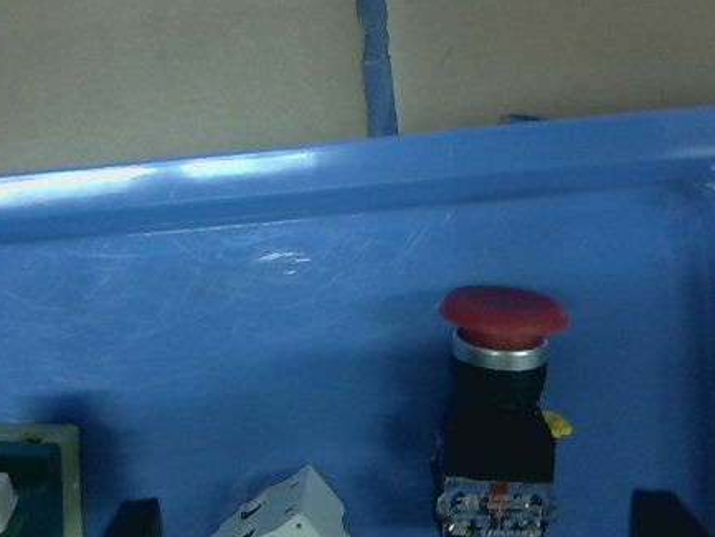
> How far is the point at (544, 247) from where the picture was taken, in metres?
0.242 meters.
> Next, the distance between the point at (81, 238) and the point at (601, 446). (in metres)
0.180 meters.
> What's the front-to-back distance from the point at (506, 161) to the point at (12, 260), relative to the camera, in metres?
0.036 meters.
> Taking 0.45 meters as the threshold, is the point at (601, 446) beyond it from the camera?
Nope.
